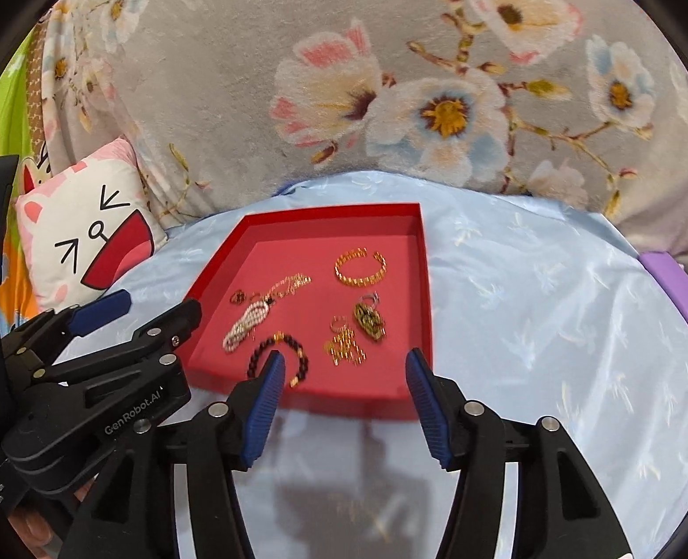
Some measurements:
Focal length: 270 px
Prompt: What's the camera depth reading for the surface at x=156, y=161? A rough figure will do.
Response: 45 cm

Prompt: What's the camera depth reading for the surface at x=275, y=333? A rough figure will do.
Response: 27 cm

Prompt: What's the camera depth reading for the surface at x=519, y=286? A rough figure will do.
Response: 26 cm

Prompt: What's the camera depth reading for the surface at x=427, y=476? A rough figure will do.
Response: 15 cm

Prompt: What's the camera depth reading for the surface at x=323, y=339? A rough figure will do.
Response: 25 cm

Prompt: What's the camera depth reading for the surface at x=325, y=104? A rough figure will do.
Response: 34 cm

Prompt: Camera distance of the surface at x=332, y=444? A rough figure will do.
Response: 18 cm

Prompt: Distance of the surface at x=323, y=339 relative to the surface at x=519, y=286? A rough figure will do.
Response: 22 cm

